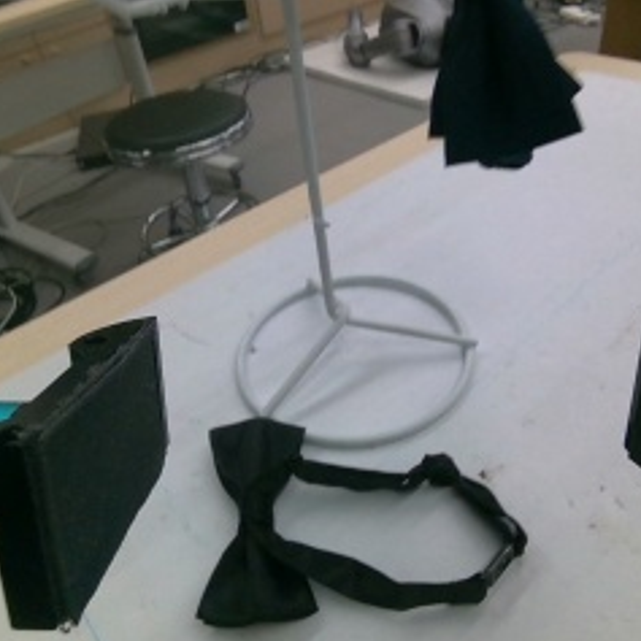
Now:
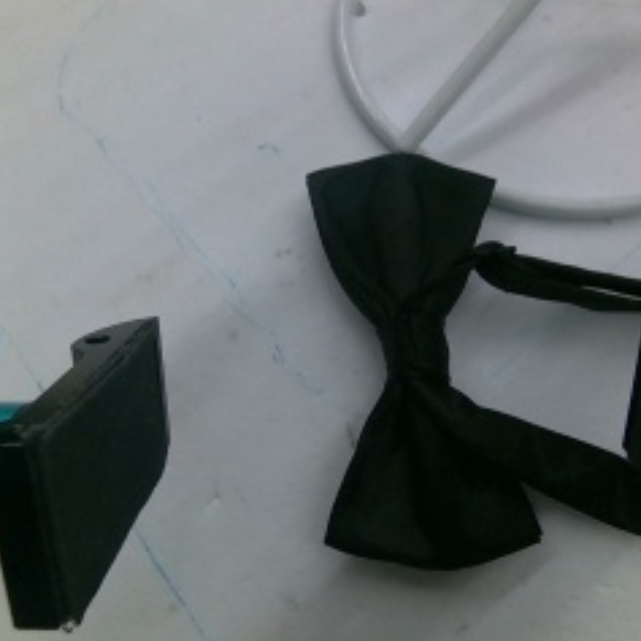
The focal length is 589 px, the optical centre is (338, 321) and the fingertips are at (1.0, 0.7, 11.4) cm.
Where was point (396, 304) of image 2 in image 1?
[244, 486]
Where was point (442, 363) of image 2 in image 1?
[267, 517]
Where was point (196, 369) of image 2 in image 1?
[141, 535]
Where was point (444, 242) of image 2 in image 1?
[276, 458]
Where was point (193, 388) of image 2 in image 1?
[137, 546]
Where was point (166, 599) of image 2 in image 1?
out of view
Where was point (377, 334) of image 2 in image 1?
[237, 506]
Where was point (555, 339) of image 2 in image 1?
[337, 510]
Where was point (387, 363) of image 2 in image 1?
[239, 519]
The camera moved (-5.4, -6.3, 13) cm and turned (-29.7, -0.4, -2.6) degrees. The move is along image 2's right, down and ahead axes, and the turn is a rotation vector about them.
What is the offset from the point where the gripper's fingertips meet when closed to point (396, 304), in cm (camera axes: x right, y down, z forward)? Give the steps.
Match in image 1: (244, 486)
Lens distortion: small
Corrected for the turn = (244, 486) rotated by (29.7, 0.4, 2.6) degrees = (249, 169)
Parallax in x = 249 - 396 = -147 px
Pixels from centre = 249 - 338 = -89 px
Depth = (focal length * move right - pixels from centre * move ahead) / parallax = (589 * (-5.4) - (-89) * 13) / (-147) = (-3180.6 - (-1157)) / (-147) = -2023.6 / (-147) = 13.8 cm
Right of the camera = (x - centre x) * depth / focal length = (396 - 338) * 13.8 / 589 = 1.4 cm
Down from the camera = (y - centre y) * depth / focal length = (304 - 321) * 13.8 / 589 = -0.4 cm
Offset = (right, down, depth) - fingertips = (1.4, -0.4, 13.8) - (1.0, 0.7, 11.4) = (0.4, -1.1, 2.4) cm
Would the fingertips close on that exact spot? no
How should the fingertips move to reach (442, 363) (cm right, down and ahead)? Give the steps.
Match in image 1: (267, 517)
Lens distortion: small
Corrected for the turn = (267, 517) rotated by (29.7, 0.4, 2.6) degrees = (272, 200)
Parallax in x = 272 - 442 = -170 px
Pixels from centre = 272 - 338 = -66 px
Depth = (focal length * move right - pixels from centre * move ahead) / parallax = (589 * (-5.4) - (-66) * 13) / (-170) = (-3180.6 - (-858)) / (-170) = -2322.6 / (-170) = 13.7 cm
Right of the camera = (x - centre x) * depth / focal length = (442 - 338) * 13.7 / 589 = 2.4 cm
Down from the camera = (y - centre y) * depth / focal length = (363 - 321) * 13.7 / 589 = 1.0 cm
Offset = (right, down, depth) - fingertips = (2.4, 1.0, 13.7) - (1.0, 0.7, 11.4) = (1.4, 0.3, 2.3) cm
Would the fingertips close on that exact spot? no
